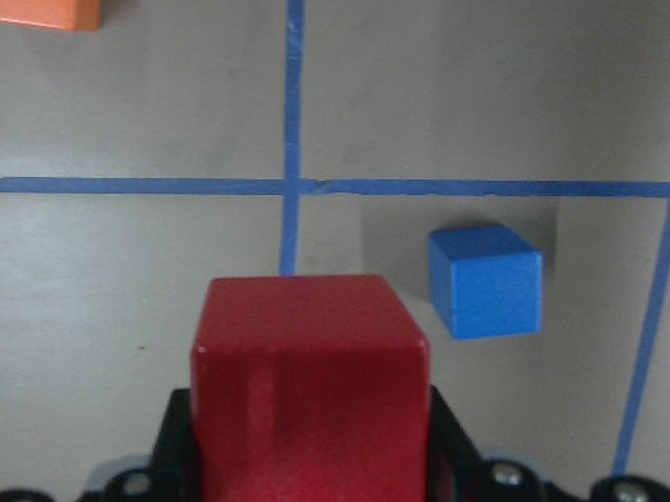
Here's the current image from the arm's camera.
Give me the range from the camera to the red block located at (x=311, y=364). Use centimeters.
12.9 cm

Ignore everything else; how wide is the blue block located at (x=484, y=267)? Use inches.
2.5 in

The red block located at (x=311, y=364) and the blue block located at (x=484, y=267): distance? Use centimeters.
22.6 cm

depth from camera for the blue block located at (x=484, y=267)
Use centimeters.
32.5 cm

